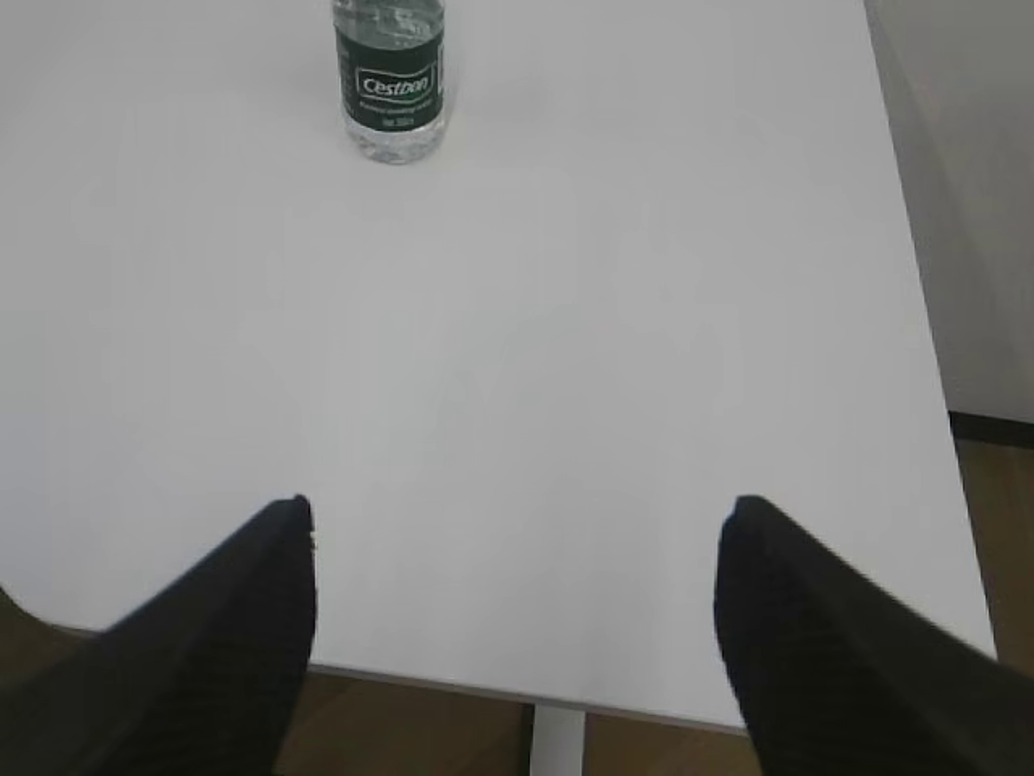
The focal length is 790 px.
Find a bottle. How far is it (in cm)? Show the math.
Position in the image: (390, 78)
Edges: (339, 82), (442, 81)
Apparent span = sqrt((442 - 339)^2 + (82 - 81)^2) = 103 px
Actual span: about 5.9 cm
Distance = focal length * actual span / apparent span = 790 * 5.9 / 103 = 45.3 cm
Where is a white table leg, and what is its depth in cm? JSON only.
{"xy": [558, 746], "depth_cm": 95.2}
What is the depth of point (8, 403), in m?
0.388
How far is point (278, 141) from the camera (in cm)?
50.5
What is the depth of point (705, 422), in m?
0.403
